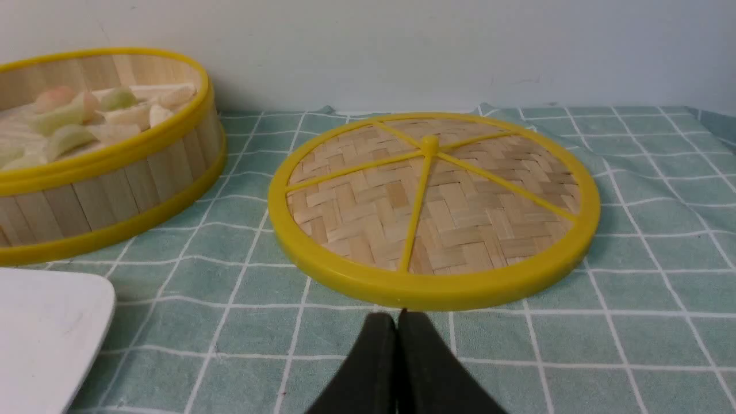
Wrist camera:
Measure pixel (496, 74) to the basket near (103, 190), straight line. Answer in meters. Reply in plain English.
Roughly 0.378 m in a straight line.
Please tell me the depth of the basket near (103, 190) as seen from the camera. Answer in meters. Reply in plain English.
It's 0.348 m away.
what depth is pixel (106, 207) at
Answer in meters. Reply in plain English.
Around 0.354 m.
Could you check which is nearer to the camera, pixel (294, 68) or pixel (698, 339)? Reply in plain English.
Pixel (698, 339), by the look of it.
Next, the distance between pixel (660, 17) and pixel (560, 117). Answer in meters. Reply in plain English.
Approximately 0.125 m.
